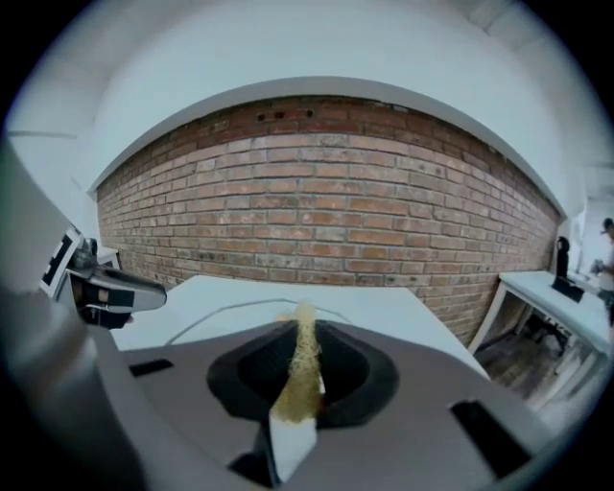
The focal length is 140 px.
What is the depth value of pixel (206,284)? I'd say 43.7 centimetres.
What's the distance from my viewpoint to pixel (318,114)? I'd say 43.2 centimetres.
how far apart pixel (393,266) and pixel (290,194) The distance is about 49.8 centimetres.
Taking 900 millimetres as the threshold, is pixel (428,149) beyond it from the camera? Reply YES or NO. NO
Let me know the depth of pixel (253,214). Somewhere near 54.0 centimetres.
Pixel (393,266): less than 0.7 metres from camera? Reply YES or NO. YES
